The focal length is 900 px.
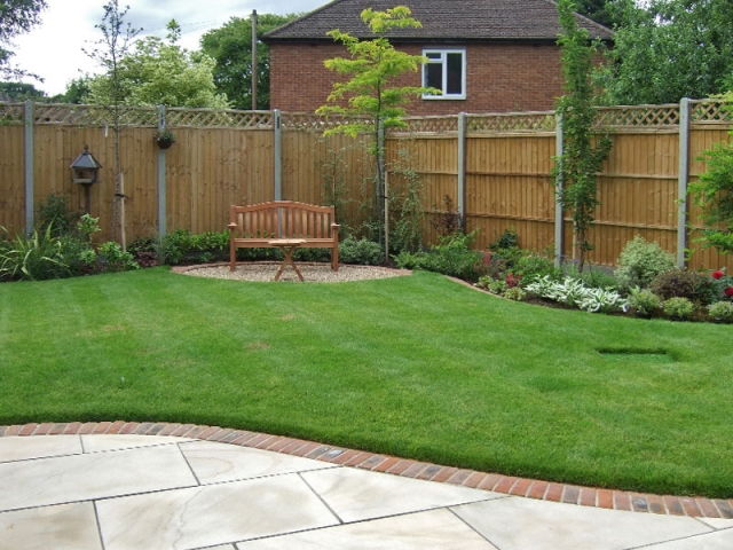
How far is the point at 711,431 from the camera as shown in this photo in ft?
18.2

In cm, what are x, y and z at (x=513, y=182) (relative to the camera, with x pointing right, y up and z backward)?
(213, 134, -1311)

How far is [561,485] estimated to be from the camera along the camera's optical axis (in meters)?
4.85

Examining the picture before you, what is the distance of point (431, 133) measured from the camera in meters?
14.5

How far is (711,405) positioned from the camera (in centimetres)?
611

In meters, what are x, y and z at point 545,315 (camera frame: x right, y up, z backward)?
(1.84, -0.42, -9.28)

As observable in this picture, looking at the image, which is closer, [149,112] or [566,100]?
[566,100]

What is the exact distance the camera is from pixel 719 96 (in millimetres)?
10289

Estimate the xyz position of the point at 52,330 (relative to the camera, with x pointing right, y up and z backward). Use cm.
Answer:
(-295, -52, -849)

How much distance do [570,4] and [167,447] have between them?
8228 mm

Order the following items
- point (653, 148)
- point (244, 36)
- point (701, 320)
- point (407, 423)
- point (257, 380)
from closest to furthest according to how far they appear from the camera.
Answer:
point (407, 423), point (257, 380), point (701, 320), point (653, 148), point (244, 36)

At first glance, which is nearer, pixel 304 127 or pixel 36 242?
pixel 36 242

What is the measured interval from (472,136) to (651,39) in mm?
7586

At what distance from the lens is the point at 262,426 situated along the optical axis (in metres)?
5.78

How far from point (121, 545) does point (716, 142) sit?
8299mm

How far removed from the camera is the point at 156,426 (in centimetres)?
588

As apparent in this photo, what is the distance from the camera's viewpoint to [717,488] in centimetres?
475

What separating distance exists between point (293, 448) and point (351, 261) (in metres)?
8.56

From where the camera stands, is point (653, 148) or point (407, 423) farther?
point (653, 148)

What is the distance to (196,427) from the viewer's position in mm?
5848

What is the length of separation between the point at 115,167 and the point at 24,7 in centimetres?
1934

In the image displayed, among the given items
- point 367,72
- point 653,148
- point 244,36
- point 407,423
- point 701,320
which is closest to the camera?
point 407,423

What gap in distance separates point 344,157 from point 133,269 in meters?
4.22
